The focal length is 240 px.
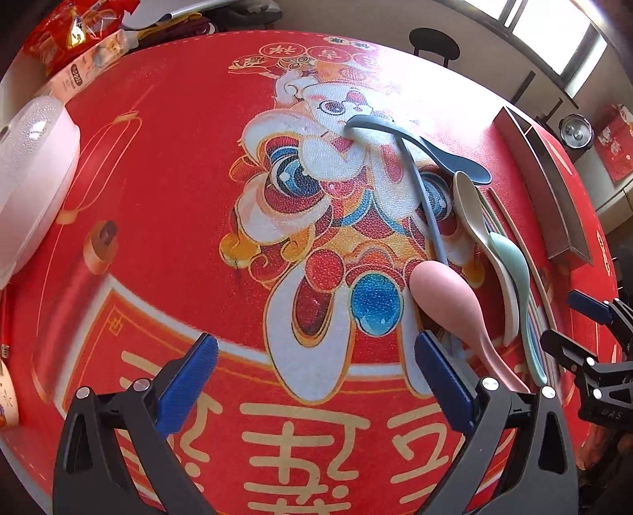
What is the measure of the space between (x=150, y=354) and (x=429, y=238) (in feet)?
0.679

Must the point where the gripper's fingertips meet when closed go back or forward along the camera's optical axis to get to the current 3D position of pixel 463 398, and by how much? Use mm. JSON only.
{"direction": "back", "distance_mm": 67}

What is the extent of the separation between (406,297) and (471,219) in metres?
0.092

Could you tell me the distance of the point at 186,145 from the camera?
175 mm

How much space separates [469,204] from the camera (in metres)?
0.171

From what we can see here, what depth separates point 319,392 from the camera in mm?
123

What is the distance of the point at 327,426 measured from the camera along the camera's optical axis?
116 millimetres

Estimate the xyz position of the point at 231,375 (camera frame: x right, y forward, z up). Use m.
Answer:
(-0.047, 0.121, -0.063)

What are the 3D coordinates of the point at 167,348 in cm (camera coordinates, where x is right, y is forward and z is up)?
(-8.7, 12.0, -5.1)

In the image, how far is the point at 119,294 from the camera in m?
0.126

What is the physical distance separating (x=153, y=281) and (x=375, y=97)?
11.44 inches

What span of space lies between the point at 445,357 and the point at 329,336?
0.224 ft

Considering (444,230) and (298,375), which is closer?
(298,375)

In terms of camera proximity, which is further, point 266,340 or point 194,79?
point 194,79

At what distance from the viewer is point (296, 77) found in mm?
232

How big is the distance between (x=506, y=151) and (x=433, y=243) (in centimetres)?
26.2

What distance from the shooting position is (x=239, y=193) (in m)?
0.162

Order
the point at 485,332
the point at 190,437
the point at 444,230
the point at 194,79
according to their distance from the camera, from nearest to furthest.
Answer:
1. the point at 190,437
2. the point at 485,332
3. the point at 444,230
4. the point at 194,79

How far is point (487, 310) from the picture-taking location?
0.504 feet

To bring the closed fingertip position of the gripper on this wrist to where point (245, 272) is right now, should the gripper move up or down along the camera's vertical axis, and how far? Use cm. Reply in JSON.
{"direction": "up", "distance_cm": 3.0}

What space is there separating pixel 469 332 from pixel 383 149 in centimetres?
16.7

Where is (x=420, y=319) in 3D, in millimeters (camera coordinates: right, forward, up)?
(69, 145, -36)

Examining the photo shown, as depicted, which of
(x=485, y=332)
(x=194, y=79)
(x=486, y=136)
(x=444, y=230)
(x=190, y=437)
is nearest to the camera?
(x=190, y=437)

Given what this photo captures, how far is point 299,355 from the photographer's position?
0.130 meters

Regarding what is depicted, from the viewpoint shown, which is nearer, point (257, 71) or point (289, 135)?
point (289, 135)

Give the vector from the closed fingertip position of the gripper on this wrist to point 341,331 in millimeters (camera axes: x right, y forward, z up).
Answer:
(16, 7, -4)

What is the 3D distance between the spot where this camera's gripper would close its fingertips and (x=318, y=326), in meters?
0.007
